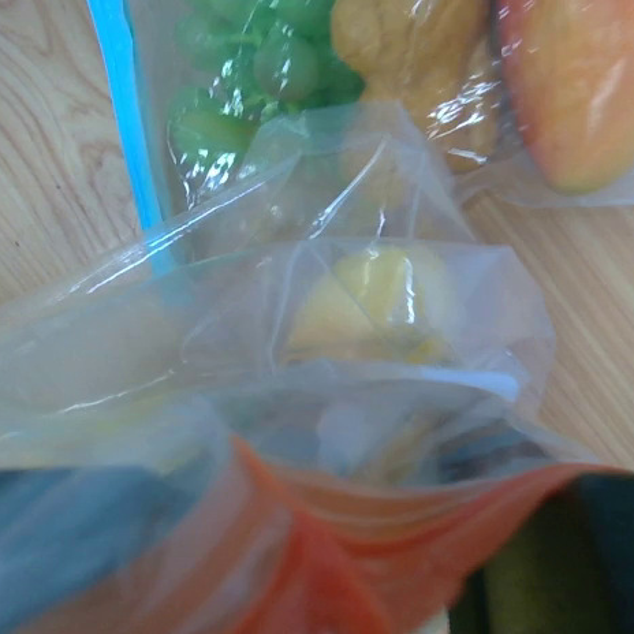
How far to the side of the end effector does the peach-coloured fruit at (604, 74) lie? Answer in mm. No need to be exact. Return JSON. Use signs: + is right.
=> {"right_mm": 57}
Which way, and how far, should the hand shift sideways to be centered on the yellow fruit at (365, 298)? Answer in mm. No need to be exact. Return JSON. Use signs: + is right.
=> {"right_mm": -5}
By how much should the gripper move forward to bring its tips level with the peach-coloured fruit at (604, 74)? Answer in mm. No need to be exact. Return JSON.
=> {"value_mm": 51}
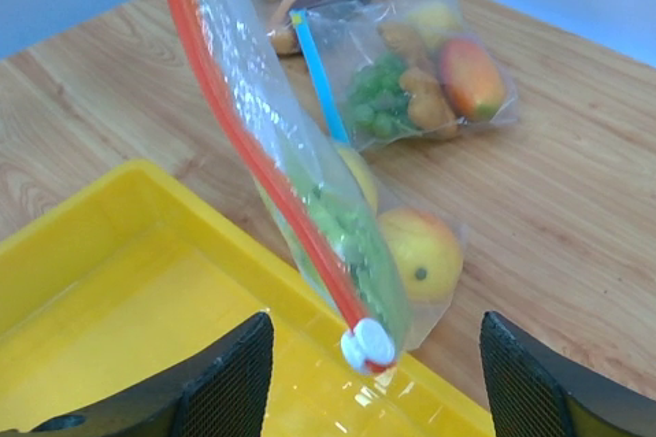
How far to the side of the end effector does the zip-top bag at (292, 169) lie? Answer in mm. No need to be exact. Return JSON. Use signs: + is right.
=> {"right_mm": -33}
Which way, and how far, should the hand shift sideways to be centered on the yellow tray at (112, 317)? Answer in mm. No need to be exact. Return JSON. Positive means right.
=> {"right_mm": -199}
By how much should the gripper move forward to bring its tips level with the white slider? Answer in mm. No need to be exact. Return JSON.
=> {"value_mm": 11}
